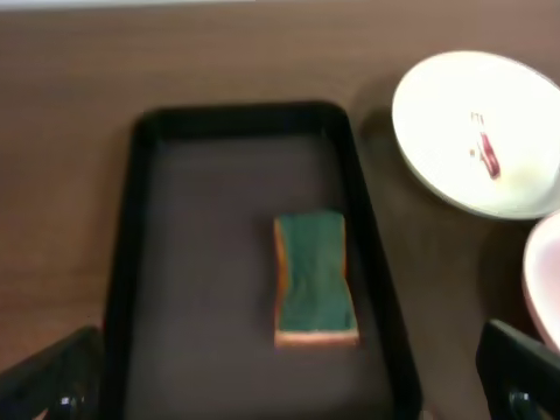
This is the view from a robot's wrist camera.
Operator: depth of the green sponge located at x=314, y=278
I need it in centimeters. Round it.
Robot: Maybe 26 centimeters.
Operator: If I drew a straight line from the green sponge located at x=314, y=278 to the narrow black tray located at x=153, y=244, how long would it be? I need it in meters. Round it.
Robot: My estimate is 0.13 meters.
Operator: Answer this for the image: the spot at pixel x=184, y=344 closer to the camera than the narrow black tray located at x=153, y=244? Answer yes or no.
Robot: yes
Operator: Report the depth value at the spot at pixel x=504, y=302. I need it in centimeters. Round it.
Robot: Depth: 28 centimeters.
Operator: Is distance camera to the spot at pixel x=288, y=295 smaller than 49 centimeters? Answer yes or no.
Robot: yes
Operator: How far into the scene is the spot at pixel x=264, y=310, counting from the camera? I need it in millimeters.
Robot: Approximately 276 millimeters.
